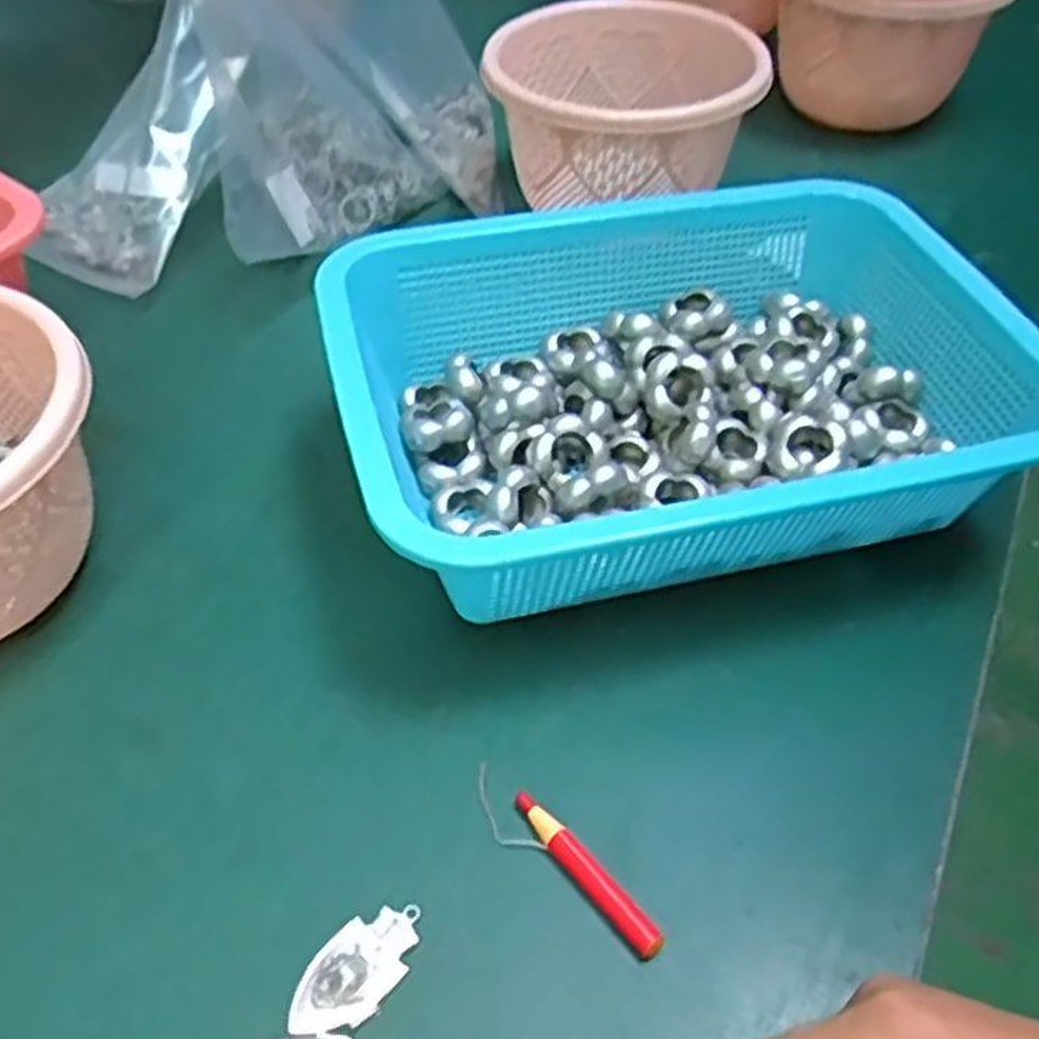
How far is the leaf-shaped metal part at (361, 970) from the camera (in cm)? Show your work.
Edge pixels: (410, 904), (309, 1034)
Actual size across the line of sight: about 5.0 cm
Size in pixels = sqrt((410 - 309)^2 + (1034 - 904)^2) = 165 px
Focal length: about 930 px
Distance = focal length * actual size / size in pixels = 930 * 5.0 / 165 = 28.2 cm
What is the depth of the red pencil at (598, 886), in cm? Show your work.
Edge pixels: (516, 794), (657, 953)
Actual size across the line of sight: about 6.8 cm
Size in pixels = sqrt((657 - 516)^2 + (953 - 794)^2) = 213 px
Distance = focal length * actual size / size in pixels = 930 * 6.8 / 213 = 29.7 cm
